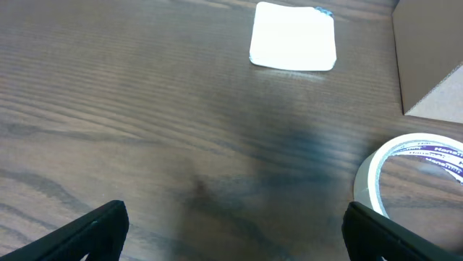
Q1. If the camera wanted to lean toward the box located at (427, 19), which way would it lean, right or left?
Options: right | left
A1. right

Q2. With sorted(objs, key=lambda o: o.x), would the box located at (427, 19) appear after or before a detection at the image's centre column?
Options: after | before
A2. after

